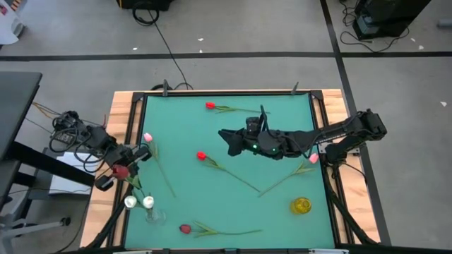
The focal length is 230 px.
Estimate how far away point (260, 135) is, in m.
0.731
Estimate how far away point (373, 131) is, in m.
0.670
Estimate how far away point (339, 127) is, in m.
0.661
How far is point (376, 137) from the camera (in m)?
0.664
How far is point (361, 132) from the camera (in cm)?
65.8
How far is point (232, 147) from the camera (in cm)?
66.8
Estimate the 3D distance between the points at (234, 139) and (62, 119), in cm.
63.9
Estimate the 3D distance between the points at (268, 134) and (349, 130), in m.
0.238
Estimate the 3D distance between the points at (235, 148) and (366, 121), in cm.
41.2
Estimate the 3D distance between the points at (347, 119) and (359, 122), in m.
0.032
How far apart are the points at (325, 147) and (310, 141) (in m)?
0.310
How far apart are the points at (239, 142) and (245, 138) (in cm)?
6.4
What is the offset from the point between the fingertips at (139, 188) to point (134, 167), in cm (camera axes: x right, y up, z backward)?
-2.3, 6.3, -1.8
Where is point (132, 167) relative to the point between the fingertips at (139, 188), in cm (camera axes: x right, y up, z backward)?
-2.3, 6.5, -0.4
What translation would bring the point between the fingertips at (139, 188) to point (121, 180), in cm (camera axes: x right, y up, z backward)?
-6.6, 1.9, -1.9
